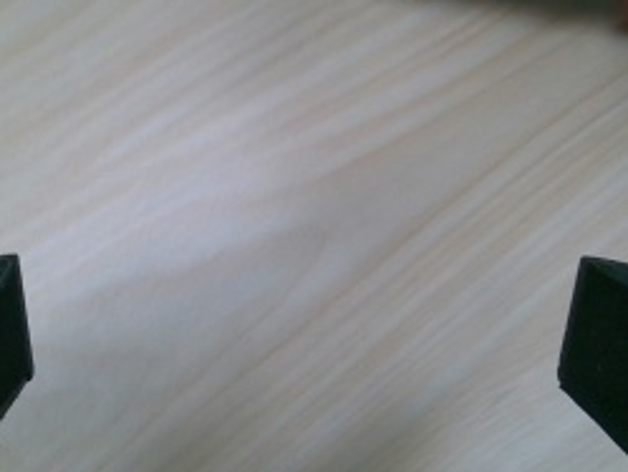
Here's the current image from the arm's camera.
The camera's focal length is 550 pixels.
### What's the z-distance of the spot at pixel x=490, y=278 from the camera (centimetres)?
15.0 centimetres

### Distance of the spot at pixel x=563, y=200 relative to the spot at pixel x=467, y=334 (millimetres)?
50 millimetres

